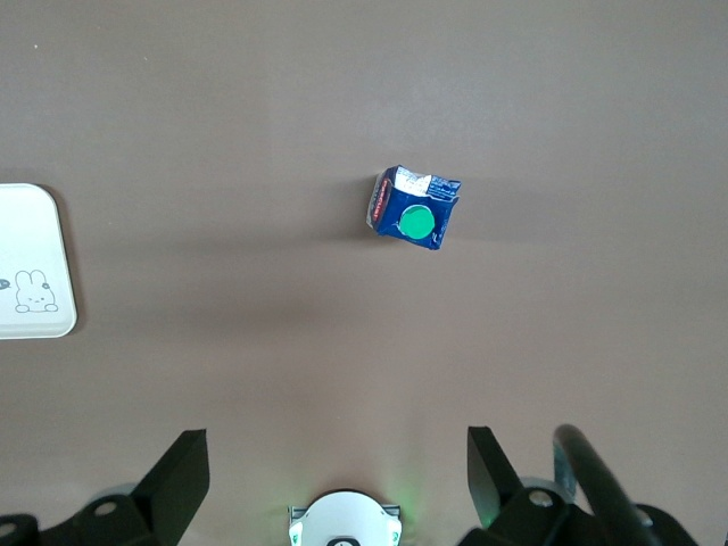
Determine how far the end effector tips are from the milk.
about 288 mm
